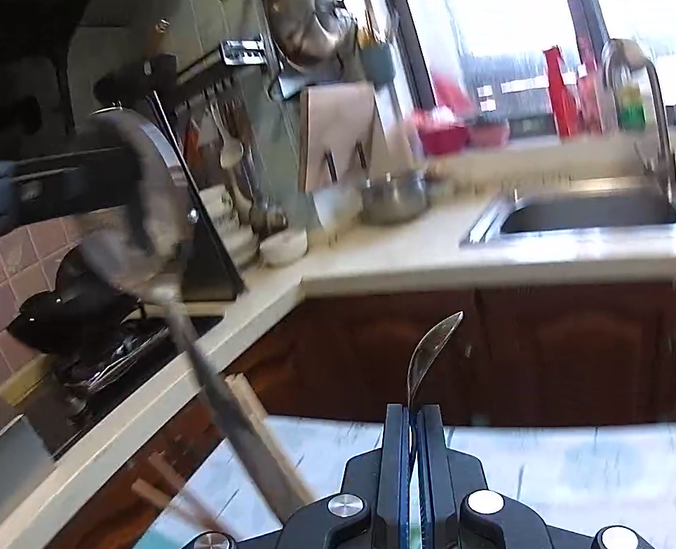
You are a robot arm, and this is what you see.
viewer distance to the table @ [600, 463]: 34.1 cm
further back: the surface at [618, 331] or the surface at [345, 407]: the surface at [345, 407]
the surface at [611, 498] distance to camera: 29.9 cm
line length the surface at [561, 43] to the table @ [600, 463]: 107.6 cm
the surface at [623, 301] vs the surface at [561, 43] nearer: the surface at [623, 301]
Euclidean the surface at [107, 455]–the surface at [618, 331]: 73.8 cm
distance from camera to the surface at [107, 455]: 48.3 cm
